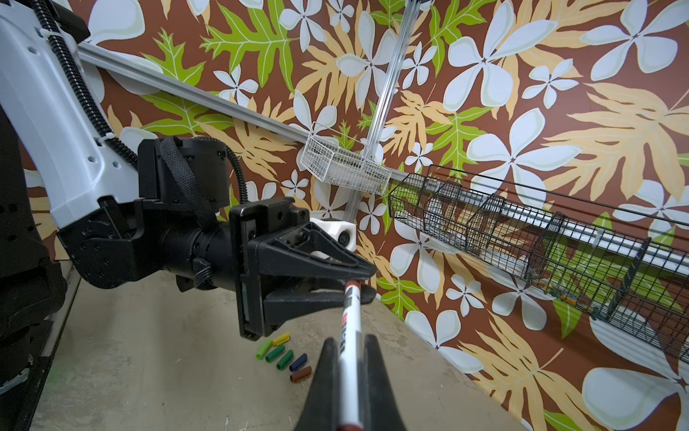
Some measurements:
> Which is closest to the camera between the surface at (112, 156) and the surface at (247, 297)?
surface at (247, 297)
> Which is closest to the camera between the surface at (225, 263) and the surface at (520, 68)?
surface at (225, 263)
> Which is closest to the camera between the surface at (239, 309) and the surface at (214, 374)?
surface at (239, 309)
> Tell me how far into the scene the surface at (501, 135) sits, measured from the camera. Measure in centimeters. Number only.
60.3
> The surface at (247, 297) is how far from the surface at (214, 374) (centimeters)? Number only.
31.9
> Estimate the true distance between the surface at (225, 263) and the surface at (112, 156). Measure in centimeters. Number only.
15.7
> I'd like to know the distance between the surface at (520, 68) and the surface at (239, 309). Measure in centimeters. Number only.
75.6
